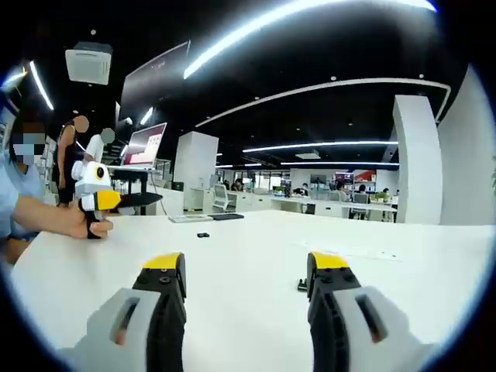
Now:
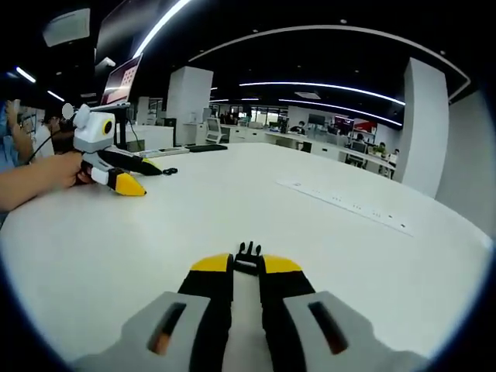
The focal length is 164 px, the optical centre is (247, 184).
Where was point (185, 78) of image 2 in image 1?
[192, 143]
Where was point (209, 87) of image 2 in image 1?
[215, 153]
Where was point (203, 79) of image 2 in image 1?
[209, 144]
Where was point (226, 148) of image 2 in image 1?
[243, 217]
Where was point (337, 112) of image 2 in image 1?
[337, 168]
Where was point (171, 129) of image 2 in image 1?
[181, 193]
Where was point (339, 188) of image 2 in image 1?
[340, 240]
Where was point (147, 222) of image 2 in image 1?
[207, 270]
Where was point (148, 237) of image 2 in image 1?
[212, 280]
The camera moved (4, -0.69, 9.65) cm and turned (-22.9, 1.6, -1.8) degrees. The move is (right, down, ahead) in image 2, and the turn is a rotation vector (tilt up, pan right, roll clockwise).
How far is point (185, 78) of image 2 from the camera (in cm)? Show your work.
Match in image 1: (192, 143)
Lens distortion: too large to triangulate
Depth ~ 369.9 cm
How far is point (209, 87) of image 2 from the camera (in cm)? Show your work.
Match in image 1: (215, 153)
Lens distortion: too large to triangulate
Depth ~ 432.2 cm
